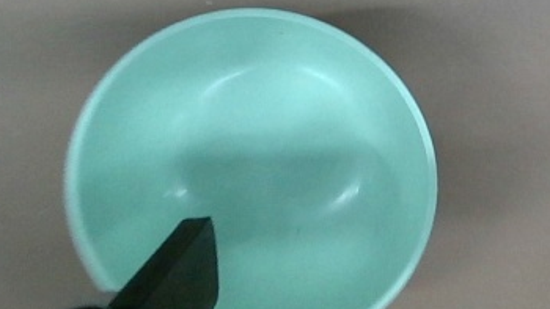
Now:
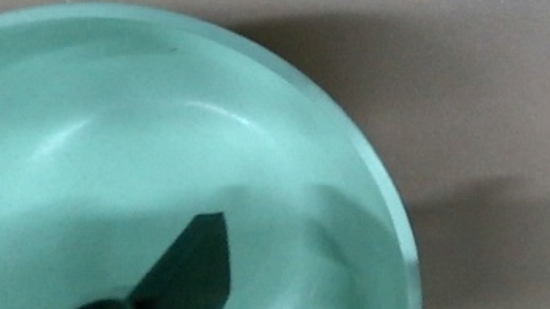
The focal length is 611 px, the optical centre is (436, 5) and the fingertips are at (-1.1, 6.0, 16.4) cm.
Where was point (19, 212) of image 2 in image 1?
[183, 134]
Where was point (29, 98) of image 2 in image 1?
[192, 63]
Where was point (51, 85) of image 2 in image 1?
[206, 54]
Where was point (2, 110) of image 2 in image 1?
[180, 67]
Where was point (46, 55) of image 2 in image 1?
[205, 38]
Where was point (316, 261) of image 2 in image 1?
[367, 170]
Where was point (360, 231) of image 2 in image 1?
[400, 153]
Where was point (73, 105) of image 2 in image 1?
[219, 67]
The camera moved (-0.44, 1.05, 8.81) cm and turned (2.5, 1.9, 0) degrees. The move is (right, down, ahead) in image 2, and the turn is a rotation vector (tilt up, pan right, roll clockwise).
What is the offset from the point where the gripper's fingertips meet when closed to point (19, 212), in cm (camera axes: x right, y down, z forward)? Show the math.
In image 1: (183, 134)
Lens distortion: small
With the camera's turn undone = (183, 134) rotated by (-2.5, -1.9, 0) degrees = (156, 164)
Shift in x = 156 - 19 = 137 px
Pixels from centre = 156 - 436 = -280 px
Depth = (focal length · move right - pixels from centre · move ahead) / shift = (611 · (-0.44) - (-280) · 8.81) / 137 = (-268.84 - (-2466.8)) / 137 = 2197.96 / 137 = 16.0 cm
Right of the camera = (x - centre x) · depth / focal length = (19 - 436) · 16.0 / 611 = -10.9 cm
Down from the camera = (y - centre y) · depth / focal length = (212 - 5) · 16.0 / 611 = 5.4 cm
From the fingertips = (right, down, depth) - fingertips = (-10.9, 5.4, 16.0) - (-1.1, 6.0, 16.4) = (-9.8, -0.6, -0.4) cm
Between the fingers? no
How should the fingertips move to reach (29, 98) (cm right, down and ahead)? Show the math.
In image 1: (192, 63)
Lens distortion: small
With the camera's turn undone = (192, 63) rotated by (-2.5, -1.9, 0) degrees = (167, 91)
Shift in x = 167 - 29 = 138 px
Pixels from centre = 167 - 436 = -269 px
Depth = (focal length · move right - pixels from centre · move ahead) / shift = (611 · (-0.44) - (-269) · 8.81) / 138 = (-268.84 - (-2369.89)) / 138 = 2101.05 / 138 = 15.2 cm
Right of the camera ≈ -10.3 cm
Down from the camera ≈ 2.3 cm
From the fingertips = (right, down, depth) - fingertips = (-10.3, 2.3, 15.2) - (-1.1, 6.0, 16.4) = (-9.2, -3.7, -1.2) cm
Between the fingers? no
